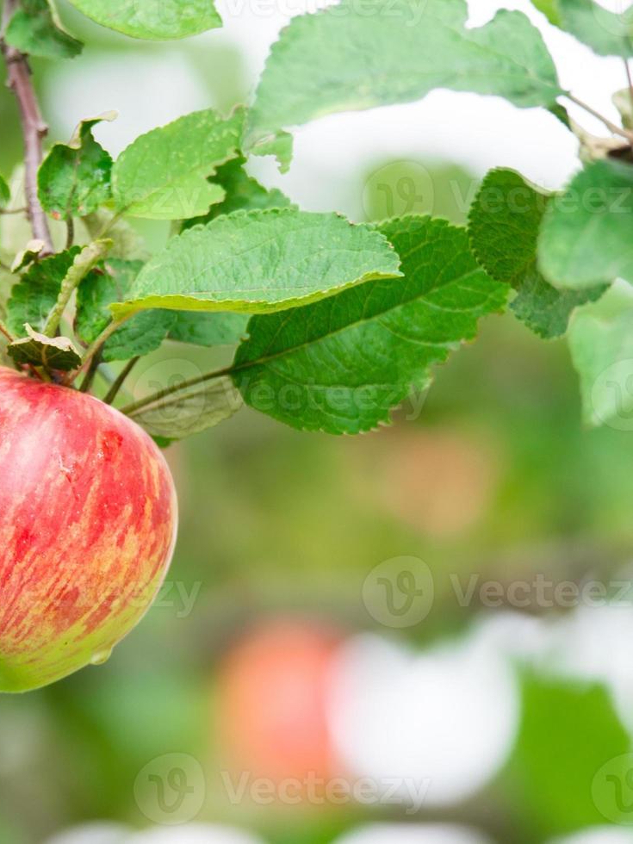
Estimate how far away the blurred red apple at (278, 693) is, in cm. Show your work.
Opposite edges: (278, 622), (278, 782)
Real size ≈ 9.6 cm
Apparent size = 782 - 622 = 160 px
Focal length ≈ 3790 px
Depth = focal length · real size / apparent size = 3790 · 9.6 / 160 = 227.4 cm
